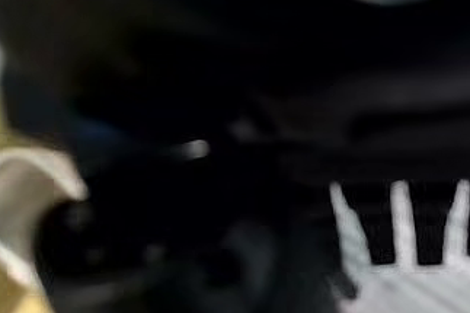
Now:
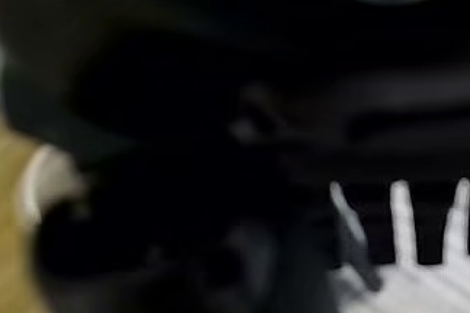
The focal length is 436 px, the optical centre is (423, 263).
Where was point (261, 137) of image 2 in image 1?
on the gripper
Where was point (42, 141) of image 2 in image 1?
on the gripper
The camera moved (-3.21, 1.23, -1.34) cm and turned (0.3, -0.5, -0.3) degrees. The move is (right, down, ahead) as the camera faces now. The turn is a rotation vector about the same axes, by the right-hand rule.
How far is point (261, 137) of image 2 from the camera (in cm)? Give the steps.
Match in image 1: it moves with the camera, so can't triangulate
Depth ≈ 6.0 cm
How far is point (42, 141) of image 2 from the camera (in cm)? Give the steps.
Match in image 1: it moves with the camera, so can't triangulate
Depth ≈ 6.7 cm
